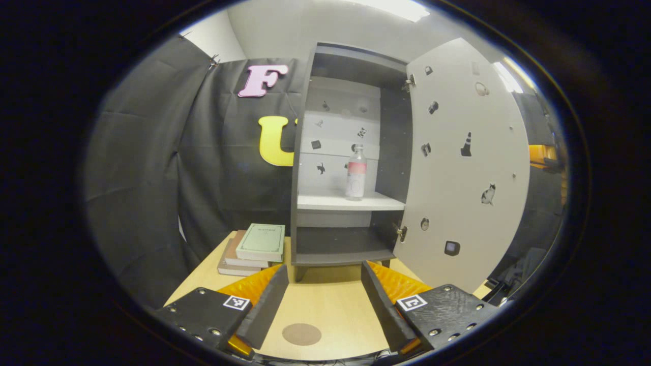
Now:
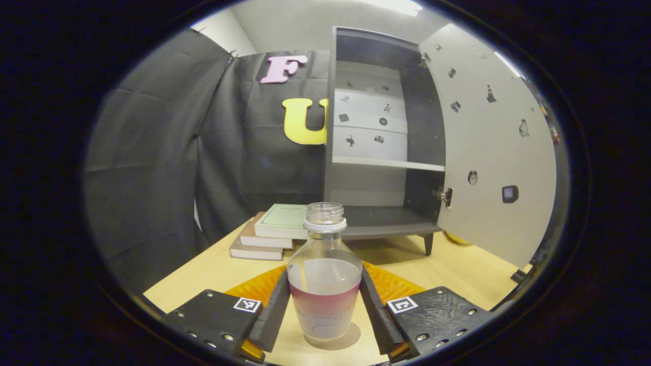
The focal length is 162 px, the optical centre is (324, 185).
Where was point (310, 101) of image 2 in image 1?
[286, 120]
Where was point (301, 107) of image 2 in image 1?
[277, 126]
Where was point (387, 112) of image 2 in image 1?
[361, 137]
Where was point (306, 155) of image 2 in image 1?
[280, 175]
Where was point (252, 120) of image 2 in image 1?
[229, 138]
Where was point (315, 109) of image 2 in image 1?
[290, 128]
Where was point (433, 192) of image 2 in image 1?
[393, 225]
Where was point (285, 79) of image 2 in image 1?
[262, 93]
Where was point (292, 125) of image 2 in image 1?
[267, 145]
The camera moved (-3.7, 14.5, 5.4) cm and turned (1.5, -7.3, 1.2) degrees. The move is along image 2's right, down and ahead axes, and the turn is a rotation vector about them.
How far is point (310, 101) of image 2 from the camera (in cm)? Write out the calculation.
In image 1: (286, 120)
Lens distortion: too large to triangulate
Estimated depth ~ 79.8 cm
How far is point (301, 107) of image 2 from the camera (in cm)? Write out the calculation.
In image 1: (277, 126)
Lens distortion: too large to triangulate
Estimated depth ~ 79.5 cm
